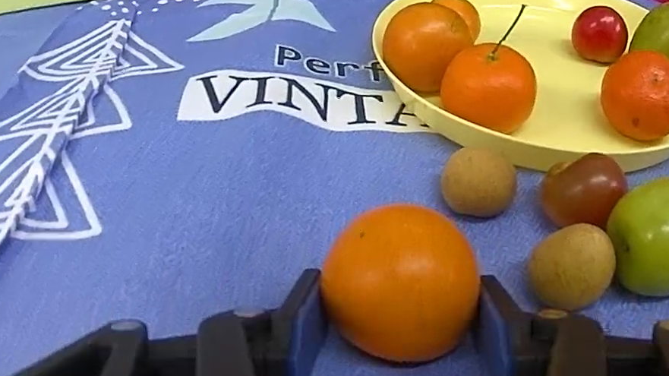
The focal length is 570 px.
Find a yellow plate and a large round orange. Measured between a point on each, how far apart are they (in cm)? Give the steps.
Yellow plate: pixel (566, 126), depth ≈ 25.2 cm
Large round orange: pixel (401, 273), depth ≈ 12.7 cm
Difference across the image ≈ 8.6 cm
Depth difference = 25.2 − 12.7 = 12.5 cm
Total distance = √(difference across the image² + depth difference²) = √(8.6² + 12.5²) = 15.2 cm
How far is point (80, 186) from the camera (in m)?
0.20
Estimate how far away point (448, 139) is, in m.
0.24
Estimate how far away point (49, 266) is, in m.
0.16
